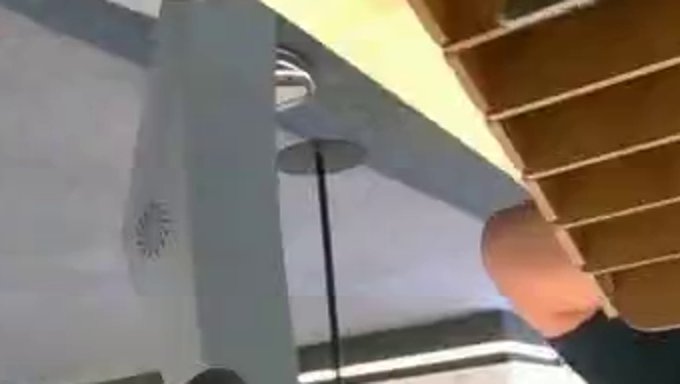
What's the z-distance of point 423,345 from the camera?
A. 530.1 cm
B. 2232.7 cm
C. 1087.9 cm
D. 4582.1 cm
A. 530.1 cm

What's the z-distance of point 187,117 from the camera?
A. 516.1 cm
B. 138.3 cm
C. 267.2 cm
B. 138.3 cm

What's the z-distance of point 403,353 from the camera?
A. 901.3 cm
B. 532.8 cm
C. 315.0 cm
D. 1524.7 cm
B. 532.8 cm

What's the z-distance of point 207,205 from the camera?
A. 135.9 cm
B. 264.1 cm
A. 135.9 cm

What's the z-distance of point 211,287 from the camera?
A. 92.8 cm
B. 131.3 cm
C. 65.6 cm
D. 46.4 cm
B. 131.3 cm

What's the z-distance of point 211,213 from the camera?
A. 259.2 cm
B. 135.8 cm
B. 135.8 cm

